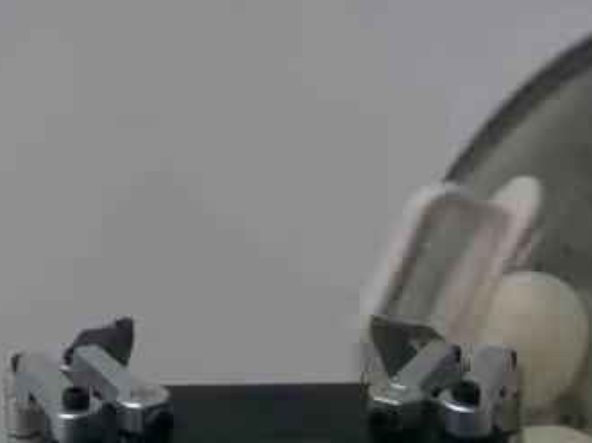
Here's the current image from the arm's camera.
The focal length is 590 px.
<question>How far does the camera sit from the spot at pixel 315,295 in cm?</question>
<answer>Approx. 62.4 cm.</answer>
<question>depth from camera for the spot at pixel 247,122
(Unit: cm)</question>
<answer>Approx. 59.3 cm.</answer>
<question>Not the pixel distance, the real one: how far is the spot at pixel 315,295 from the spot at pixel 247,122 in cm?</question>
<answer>Approx. 19.3 cm.</answer>
